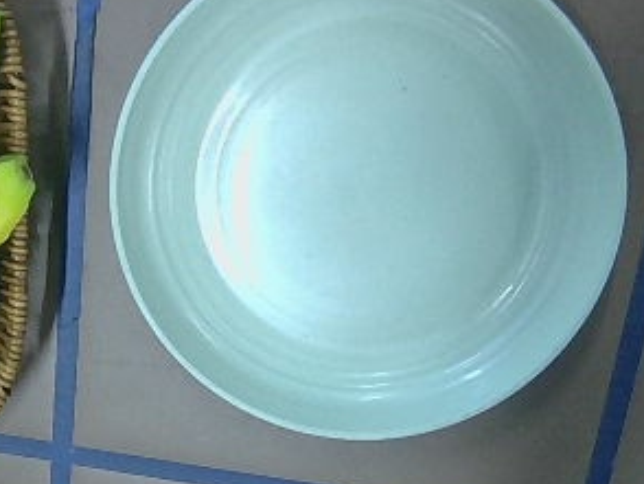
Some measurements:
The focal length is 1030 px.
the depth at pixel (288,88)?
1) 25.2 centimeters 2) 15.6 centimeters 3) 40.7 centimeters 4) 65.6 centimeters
3
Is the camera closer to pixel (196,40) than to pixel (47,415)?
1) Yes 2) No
1
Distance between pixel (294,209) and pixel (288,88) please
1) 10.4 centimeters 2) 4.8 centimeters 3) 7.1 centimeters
2
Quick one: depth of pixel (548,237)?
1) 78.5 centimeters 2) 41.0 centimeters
2
